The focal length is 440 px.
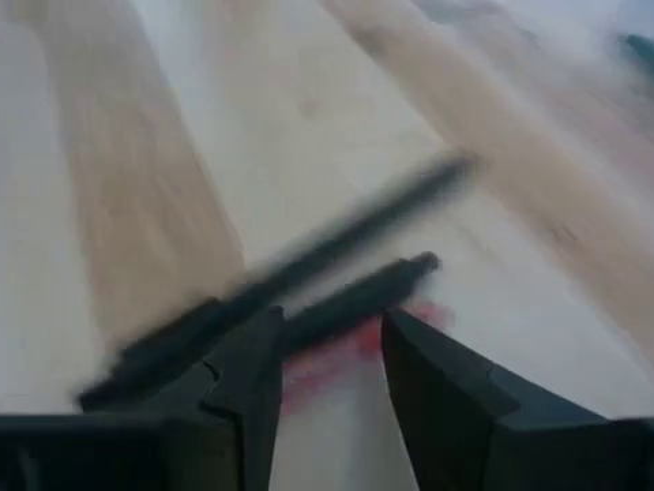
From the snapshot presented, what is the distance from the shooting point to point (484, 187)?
6.27 inches

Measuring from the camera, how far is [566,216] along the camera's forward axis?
0.15 meters

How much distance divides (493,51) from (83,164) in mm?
183

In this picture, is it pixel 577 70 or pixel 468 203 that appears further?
pixel 577 70

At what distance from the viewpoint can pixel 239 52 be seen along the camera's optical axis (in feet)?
0.65

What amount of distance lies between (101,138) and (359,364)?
0.419 ft

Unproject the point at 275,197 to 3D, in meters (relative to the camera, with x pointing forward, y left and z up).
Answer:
(0.152, 0.018, 0.017)

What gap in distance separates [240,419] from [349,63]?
176mm

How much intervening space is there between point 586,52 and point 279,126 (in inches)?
5.83

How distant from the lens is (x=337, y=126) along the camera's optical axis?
174 millimetres

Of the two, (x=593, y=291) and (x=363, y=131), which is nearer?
(x=593, y=291)

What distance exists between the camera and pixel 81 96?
0.581 ft

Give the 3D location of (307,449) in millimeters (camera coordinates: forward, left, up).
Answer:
(107, 5, -49)

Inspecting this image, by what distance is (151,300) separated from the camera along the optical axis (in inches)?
4.97

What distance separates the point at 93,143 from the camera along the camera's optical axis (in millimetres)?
161

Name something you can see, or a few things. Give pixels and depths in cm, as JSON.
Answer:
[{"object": "red marker", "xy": [331, 347], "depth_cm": 12.2}, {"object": "black pen", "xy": [277, 280], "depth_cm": 13.0}]

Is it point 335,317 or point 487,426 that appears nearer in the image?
point 487,426

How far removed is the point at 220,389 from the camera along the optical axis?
0.210 feet
